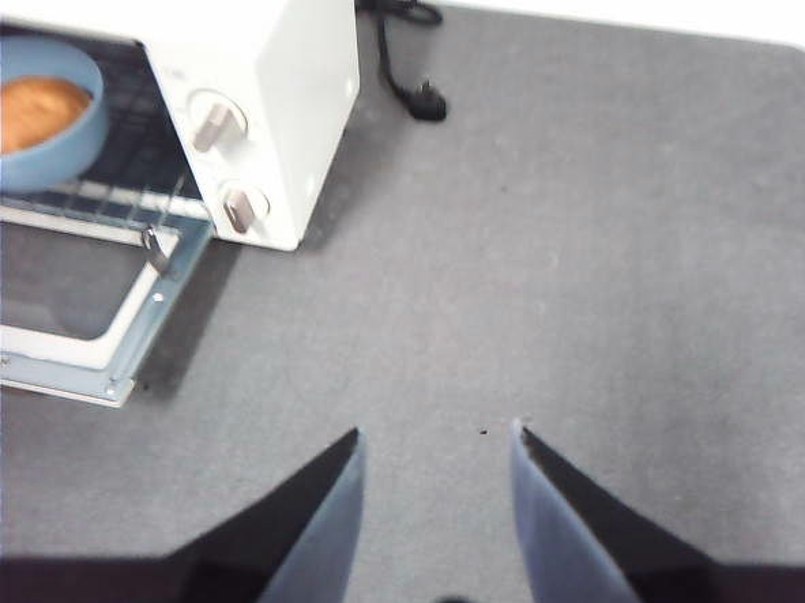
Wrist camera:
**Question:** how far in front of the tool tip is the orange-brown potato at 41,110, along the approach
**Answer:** 30.9 centimeters from the fingertips.

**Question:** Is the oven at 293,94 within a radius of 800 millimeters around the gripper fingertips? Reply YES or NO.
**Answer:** YES

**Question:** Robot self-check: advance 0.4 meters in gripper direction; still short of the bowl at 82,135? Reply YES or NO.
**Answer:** NO

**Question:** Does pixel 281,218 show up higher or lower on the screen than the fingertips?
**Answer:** In the shot, pixel 281,218 appears higher than the fingertips.

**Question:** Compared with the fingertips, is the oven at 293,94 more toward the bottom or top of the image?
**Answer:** The oven at 293,94 is closer to the top edge than the fingertips.

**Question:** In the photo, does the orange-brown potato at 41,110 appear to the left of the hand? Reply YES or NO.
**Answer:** YES

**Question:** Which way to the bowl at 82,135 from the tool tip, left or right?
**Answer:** Confirmed: left.

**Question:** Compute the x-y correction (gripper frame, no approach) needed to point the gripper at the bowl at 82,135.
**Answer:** To center the bowl at 82,135 on the tool axis, the gripper moves 23.6 centimeters left and 4.1 centimeters up.

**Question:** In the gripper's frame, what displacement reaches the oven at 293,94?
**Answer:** It's 10.1 centimeters left, 6.6 centimeters up and 32.3 centimeters forward in the gripper's frame.

